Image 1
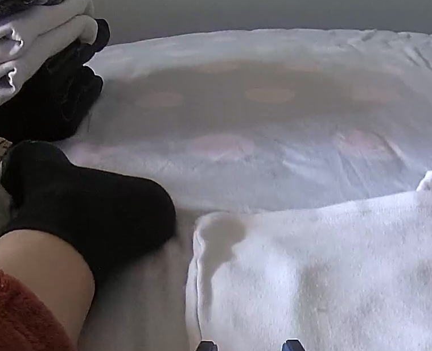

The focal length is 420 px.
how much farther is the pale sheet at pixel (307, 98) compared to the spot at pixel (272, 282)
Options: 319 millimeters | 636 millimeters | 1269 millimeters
319 millimeters
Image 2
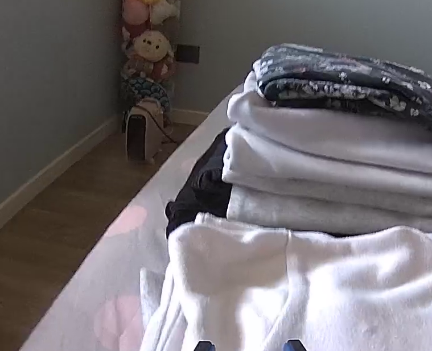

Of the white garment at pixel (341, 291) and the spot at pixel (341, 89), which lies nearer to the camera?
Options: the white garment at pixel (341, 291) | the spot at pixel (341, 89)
the white garment at pixel (341, 291)
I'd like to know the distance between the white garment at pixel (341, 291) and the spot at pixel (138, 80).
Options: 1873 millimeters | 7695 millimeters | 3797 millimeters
1873 millimeters
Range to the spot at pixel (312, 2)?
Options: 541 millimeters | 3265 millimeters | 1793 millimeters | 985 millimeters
1793 millimeters
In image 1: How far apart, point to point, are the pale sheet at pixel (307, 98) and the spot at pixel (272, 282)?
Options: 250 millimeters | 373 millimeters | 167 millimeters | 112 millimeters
373 millimeters
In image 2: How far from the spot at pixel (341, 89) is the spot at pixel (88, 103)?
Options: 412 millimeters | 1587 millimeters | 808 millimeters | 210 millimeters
1587 millimeters
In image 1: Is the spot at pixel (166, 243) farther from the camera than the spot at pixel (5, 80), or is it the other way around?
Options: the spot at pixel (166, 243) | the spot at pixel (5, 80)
the spot at pixel (5, 80)
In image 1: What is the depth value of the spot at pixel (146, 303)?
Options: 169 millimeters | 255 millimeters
255 millimeters
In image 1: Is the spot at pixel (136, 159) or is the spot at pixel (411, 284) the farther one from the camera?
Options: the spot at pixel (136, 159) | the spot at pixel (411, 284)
the spot at pixel (136, 159)
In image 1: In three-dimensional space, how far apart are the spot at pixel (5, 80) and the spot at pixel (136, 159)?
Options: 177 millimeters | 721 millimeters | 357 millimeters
177 millimeters
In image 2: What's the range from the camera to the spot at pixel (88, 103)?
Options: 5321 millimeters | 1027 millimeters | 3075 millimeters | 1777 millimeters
1777 millimeters
